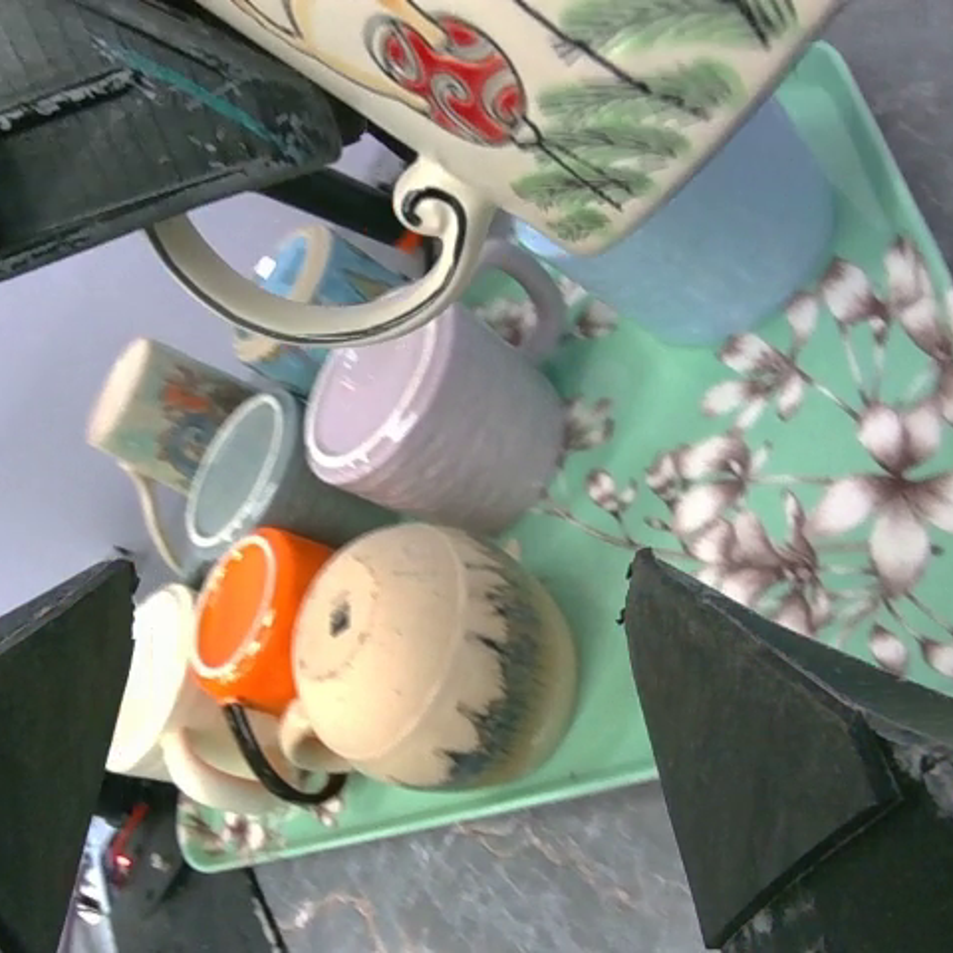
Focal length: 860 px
Coming at the handle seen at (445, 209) from the side opposite the mug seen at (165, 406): is that the left or right in the camera image?
a: right b: left
-> a
If the mug and the handle were swept rightward together in the camera's view, which of the mug or the handle would be at the back, liable to be bumped from behind?
a: the handle b: the mug
-> b
If the handle and the mug were lined up directly in front of the lens without changing how far each is from it, which would stay fully visible, the handle or the mug?
a: the handle b: the mug
-> a
Would the camera flash's light be stronger by the time it reached the handle than at the mug?
a: no b: yes
-> b
